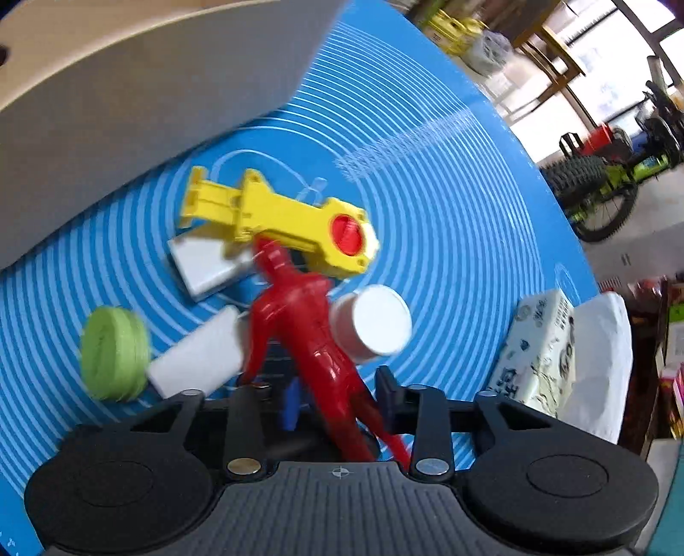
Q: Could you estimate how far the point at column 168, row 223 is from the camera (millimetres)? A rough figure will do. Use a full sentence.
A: The camera sees the point at column 168, row 223 at a depth of 175 millimetres.
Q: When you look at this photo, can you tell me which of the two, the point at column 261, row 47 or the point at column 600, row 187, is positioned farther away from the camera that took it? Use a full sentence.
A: In terms of distance to the camera, between the point at column 261, row 47 and the point at column 600, row 187 the larger belongs to the point at column 600, row 187.
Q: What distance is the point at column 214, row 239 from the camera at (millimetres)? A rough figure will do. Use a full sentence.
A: The point at column 214, row 239 appears at a camera distance of 163 millimetres.
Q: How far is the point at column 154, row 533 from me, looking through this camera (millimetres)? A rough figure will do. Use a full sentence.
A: From where the picture was taken, the point at column 154, row 533 is about 34 millimetres away.
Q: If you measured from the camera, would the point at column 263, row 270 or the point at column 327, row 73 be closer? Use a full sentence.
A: Between the point at column 327, row 73 and the point at column 263, row 270, the nearer to the camera turns out to be the point at column 263, row 270.
